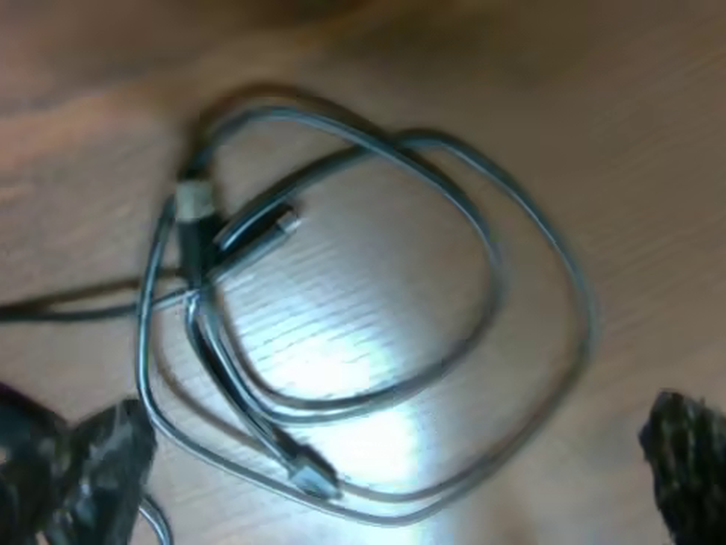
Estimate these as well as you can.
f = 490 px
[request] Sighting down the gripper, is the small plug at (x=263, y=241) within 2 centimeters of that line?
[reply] no
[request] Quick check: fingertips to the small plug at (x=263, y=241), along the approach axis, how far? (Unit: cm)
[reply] Measured along the approach axis, the fingertips are short of the small plug at (x=263, y=241) by 9.4 centimeters.
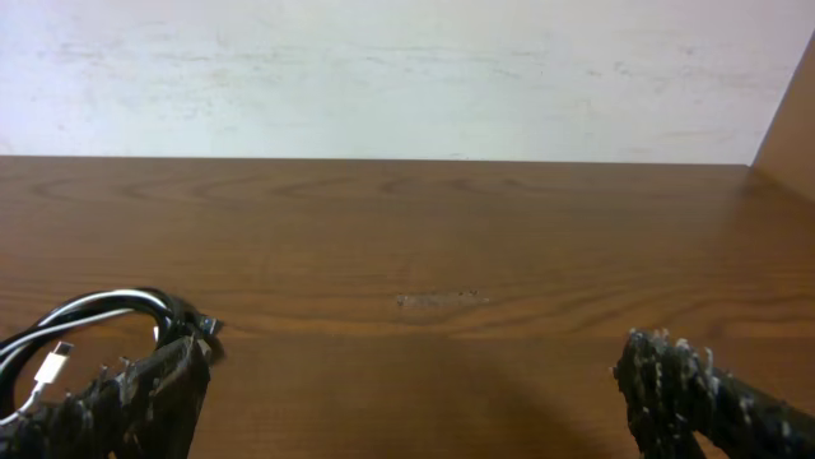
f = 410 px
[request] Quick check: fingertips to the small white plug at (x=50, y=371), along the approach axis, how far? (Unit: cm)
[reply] Measured along the approach axis, the fingertips are short of the small white plug at (x=50, y=371) by 11.4 centimeters.
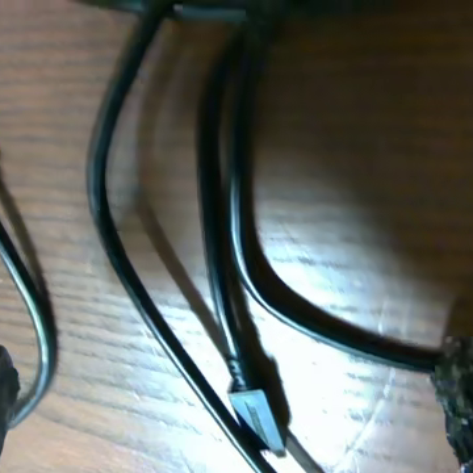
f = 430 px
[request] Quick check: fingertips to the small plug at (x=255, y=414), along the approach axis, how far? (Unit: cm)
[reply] Measured along the approach axis, the fingertips are short of the small plug at (x=255, y=414) by 1.1 centimeters.
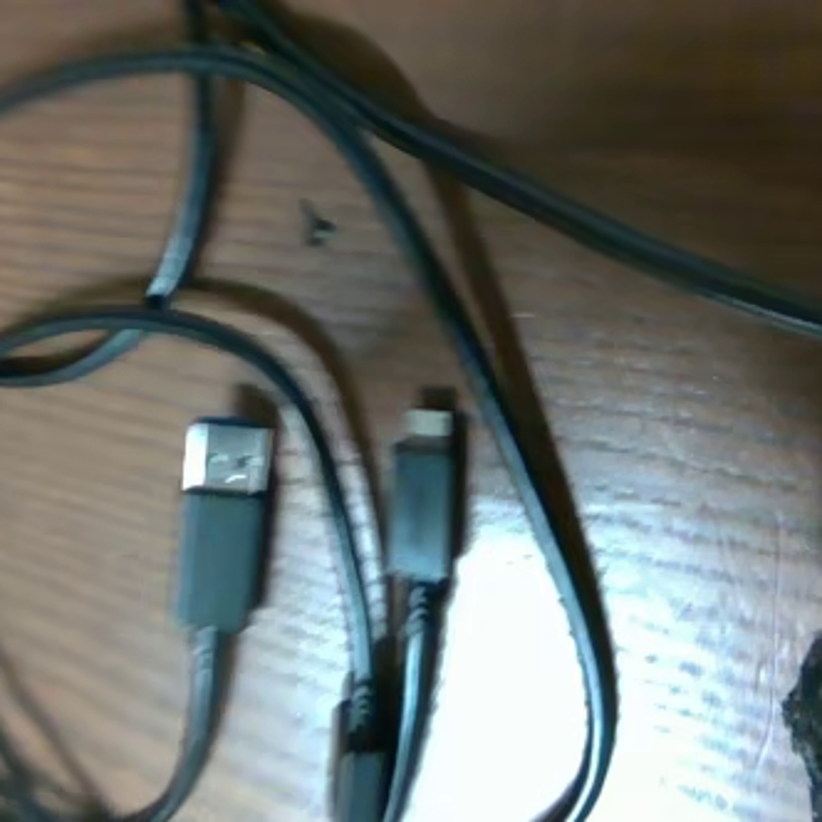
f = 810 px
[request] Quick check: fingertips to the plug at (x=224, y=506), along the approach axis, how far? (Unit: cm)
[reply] Measured along the approach axis, the fingertips are short of the plug at (x=224, y=506) by 5.3 centimeters.
